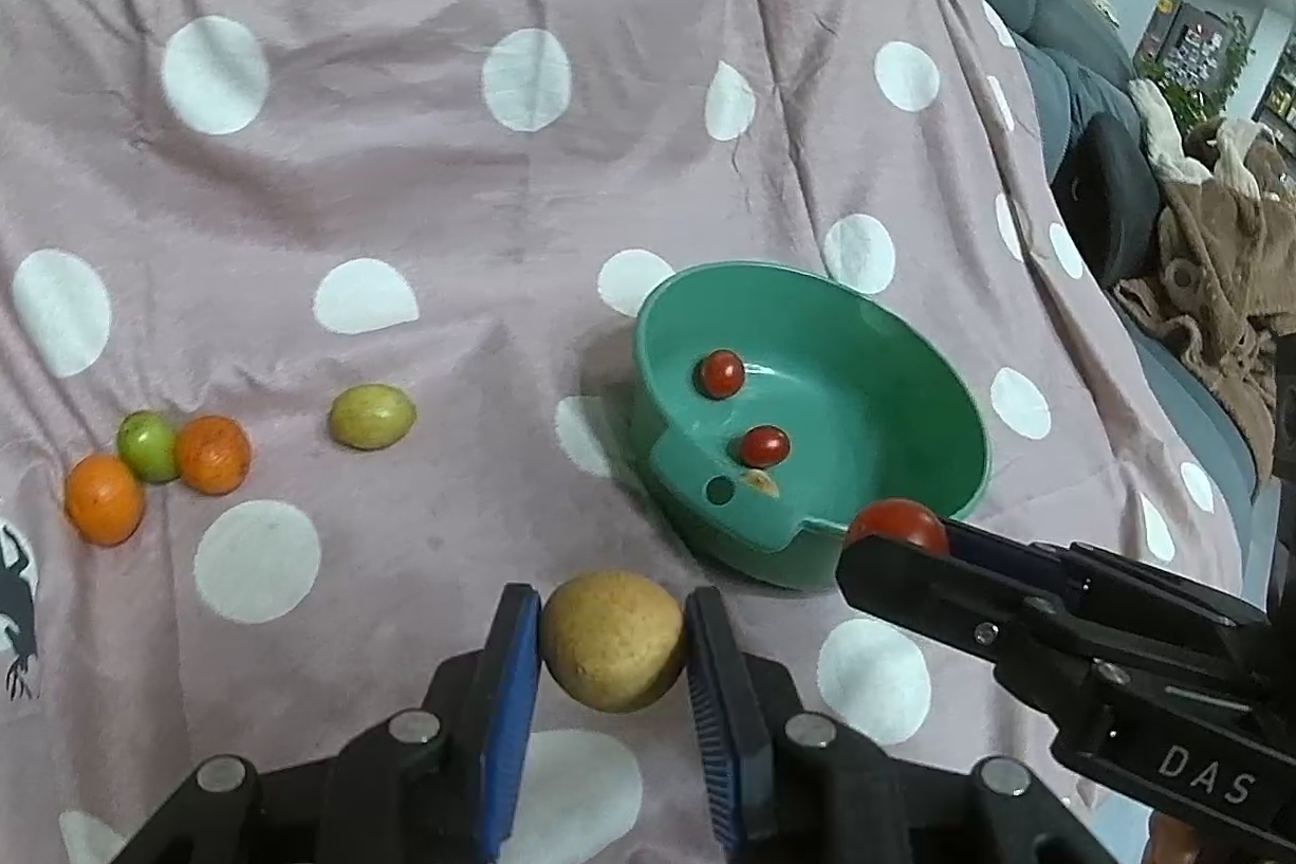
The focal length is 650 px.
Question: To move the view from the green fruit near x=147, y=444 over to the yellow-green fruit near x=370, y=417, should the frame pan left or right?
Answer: right

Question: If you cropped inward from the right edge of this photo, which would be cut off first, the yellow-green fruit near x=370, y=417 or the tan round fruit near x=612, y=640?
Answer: the tan round fruit

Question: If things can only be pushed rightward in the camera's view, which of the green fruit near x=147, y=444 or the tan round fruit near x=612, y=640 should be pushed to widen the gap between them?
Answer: the tan round fruit

